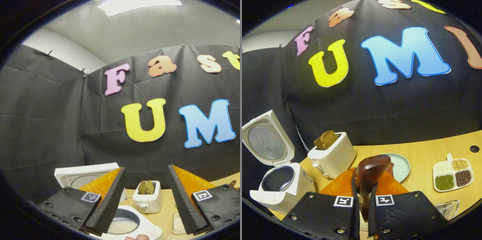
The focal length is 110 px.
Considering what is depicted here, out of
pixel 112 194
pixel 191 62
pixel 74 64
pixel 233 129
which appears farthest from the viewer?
pixel 74 64

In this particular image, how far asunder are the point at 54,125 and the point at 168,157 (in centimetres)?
97.6

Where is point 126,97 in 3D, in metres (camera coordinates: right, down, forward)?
(0.050, -0.213, 0.886)

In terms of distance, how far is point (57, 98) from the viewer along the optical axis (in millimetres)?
913

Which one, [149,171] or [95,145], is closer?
[149,171]

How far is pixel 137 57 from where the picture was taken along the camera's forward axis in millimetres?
934

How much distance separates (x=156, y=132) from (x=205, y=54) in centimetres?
88.2

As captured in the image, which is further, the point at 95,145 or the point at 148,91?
the point at 95,145

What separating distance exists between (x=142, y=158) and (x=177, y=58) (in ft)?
3.240

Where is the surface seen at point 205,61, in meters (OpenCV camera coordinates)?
(0.646, -0.558, 0.521)

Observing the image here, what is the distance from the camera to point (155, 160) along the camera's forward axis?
2.234 feet

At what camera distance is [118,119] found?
34.24 inches

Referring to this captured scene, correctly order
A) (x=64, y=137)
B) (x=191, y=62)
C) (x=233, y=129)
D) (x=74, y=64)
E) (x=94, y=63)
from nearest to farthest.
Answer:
(x=233, y=129) < (x=191, y=62) < (x=64, y=137) < (x=74, y=64) < (x=94, y=63)

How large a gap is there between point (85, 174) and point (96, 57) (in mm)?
2821

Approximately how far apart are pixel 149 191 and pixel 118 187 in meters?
0.487

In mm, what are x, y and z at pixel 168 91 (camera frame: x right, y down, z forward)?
(346, -241, 702)

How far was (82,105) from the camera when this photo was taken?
3.681 feet

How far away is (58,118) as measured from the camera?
34.98 inches

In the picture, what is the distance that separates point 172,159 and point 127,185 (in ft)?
1.537

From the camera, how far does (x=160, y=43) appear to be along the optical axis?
167.3 centimetres

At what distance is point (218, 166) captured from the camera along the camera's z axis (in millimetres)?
433

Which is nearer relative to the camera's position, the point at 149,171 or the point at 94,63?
the point at 149,171

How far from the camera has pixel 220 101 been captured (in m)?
0.462
